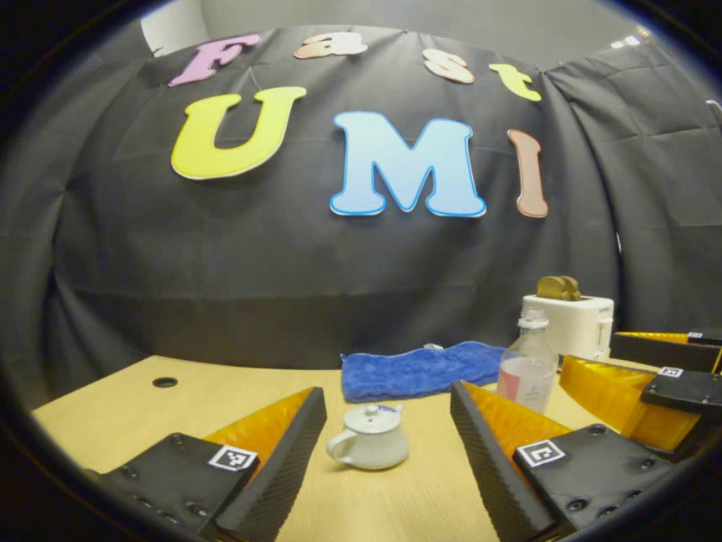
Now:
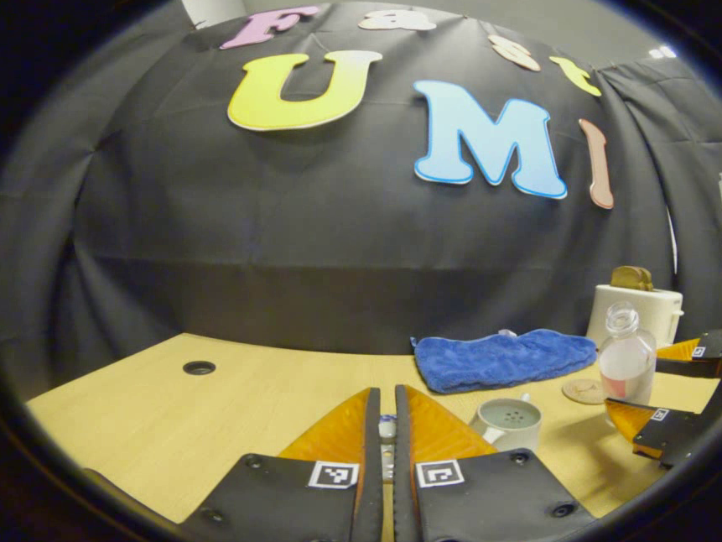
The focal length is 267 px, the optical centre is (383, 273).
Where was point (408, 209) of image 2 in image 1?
[326, 241]
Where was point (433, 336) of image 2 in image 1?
[358, 353]
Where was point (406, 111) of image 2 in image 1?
[326, 147]
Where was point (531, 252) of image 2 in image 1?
[448, 271]
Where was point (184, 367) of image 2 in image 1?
[153, 382]
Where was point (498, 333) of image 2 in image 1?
[423, 347]
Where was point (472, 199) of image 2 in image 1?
[386, 227]
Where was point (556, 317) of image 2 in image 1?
[487, 329]
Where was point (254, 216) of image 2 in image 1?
[199, 255]
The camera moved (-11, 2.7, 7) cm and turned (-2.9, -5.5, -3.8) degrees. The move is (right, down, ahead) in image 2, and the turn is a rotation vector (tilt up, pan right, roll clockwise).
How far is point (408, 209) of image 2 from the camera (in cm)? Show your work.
Same point in image 1: (326, 241)
Lens distortion: too large to triangulate
Estimated depth ≈ 49.3 cm
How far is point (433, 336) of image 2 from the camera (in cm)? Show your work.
Same point in image 1: (358, 353)
Lens distortion: too large to triangulate
Estimated depth ≈ 51.7 cm
